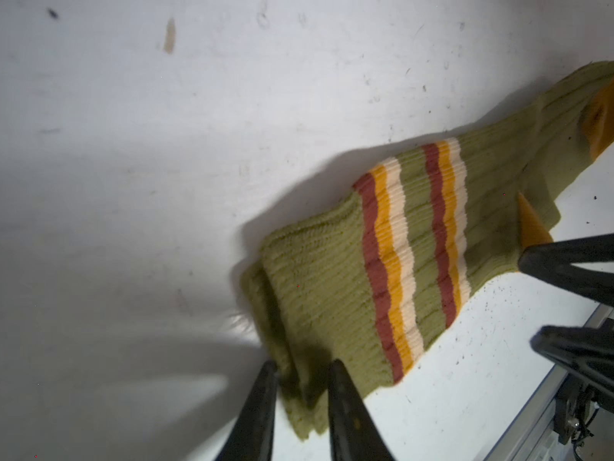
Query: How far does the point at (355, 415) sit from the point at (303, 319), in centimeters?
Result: It's about 3.1cm.
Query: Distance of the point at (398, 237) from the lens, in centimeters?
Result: Estimated at 11.1cm.
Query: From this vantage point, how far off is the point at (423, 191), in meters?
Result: It's about 0.114m away.
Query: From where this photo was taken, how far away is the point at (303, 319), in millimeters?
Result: About 91mm.
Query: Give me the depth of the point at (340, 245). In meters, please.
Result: Depth: 0.095m.
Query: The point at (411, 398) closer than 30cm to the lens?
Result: yes
